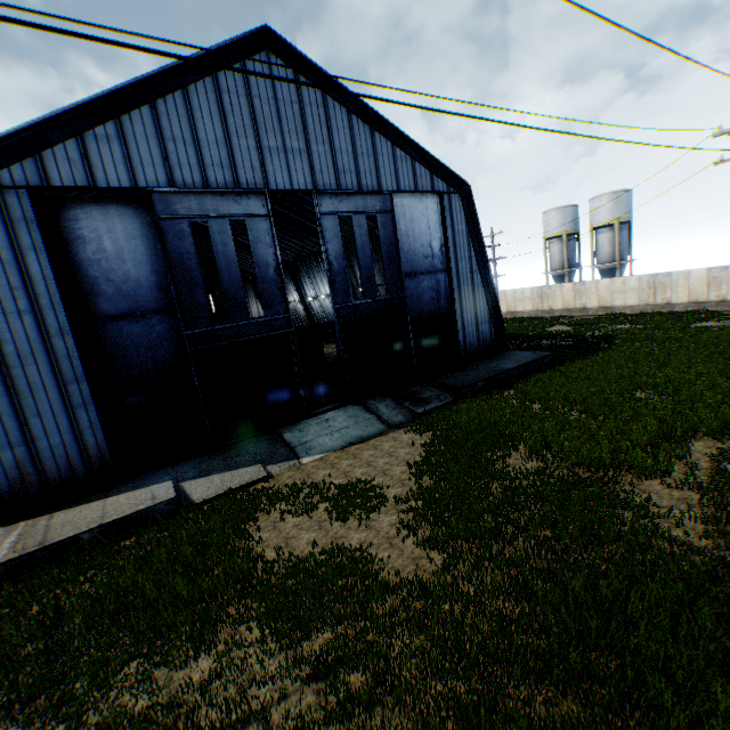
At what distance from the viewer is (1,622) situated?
818 cm

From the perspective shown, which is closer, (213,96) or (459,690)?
(459,690)

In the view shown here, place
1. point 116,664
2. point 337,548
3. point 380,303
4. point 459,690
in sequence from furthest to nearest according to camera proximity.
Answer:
point 380,303 > point 337,548 > point 116,664 > point 459,690

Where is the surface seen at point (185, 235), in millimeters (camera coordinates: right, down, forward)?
(-7110, -5124, 14445)

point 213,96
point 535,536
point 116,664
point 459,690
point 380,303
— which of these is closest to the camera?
point 459,690

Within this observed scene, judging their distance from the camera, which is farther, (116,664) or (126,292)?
(126,292)

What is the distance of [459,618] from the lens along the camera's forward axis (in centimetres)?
664

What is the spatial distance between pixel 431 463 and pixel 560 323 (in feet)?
103

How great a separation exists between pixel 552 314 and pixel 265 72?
1494 inches

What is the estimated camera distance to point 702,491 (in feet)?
28.5

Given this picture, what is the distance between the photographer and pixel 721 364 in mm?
17234

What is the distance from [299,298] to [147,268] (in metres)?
34.6

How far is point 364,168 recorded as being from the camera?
61.4 feet

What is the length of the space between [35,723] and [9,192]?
14.2m

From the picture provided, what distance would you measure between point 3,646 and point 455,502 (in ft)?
34.0

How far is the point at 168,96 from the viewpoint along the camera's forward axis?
13.9m

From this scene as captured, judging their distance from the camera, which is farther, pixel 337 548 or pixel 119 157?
pixel 119 157

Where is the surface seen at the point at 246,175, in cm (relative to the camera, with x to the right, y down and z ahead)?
(-507, -815, 1566)

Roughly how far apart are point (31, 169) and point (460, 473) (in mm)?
17158

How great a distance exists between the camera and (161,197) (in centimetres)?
1391

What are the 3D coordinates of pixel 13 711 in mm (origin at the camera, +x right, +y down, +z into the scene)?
(-6029, 5931, 6254)

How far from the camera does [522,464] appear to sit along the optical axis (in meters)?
11.3

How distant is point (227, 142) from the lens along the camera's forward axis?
15.2m
